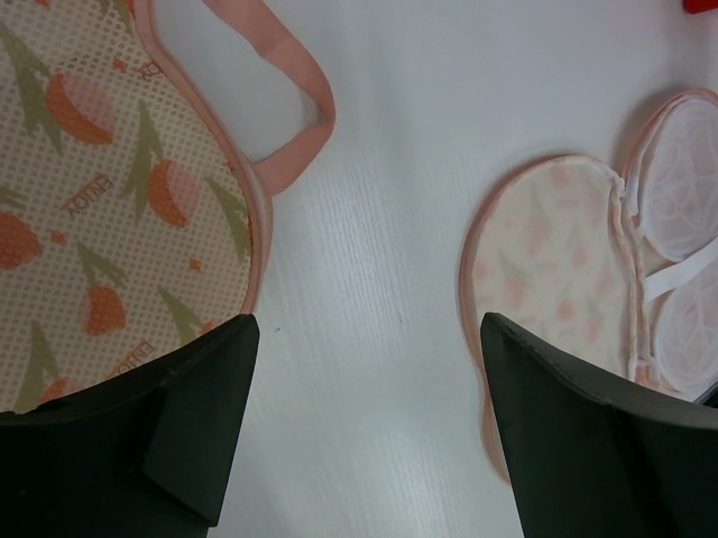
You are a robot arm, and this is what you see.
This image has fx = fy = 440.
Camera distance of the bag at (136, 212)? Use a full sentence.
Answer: The distance from the camera to the bag at (136, 212) is 19.3 centimeters.
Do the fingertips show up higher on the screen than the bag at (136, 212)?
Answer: No.
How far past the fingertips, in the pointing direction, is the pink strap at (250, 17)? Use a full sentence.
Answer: The remaining forward travel before the fingers are even with the pink strap at (250, 17) is 15.4 centimeters.
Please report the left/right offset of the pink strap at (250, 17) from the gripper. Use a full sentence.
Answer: To be in line with the pink strap at (250, 17), the fingertips should slide 6.0 centimeters to the left.
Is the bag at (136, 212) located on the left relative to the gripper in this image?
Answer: yes
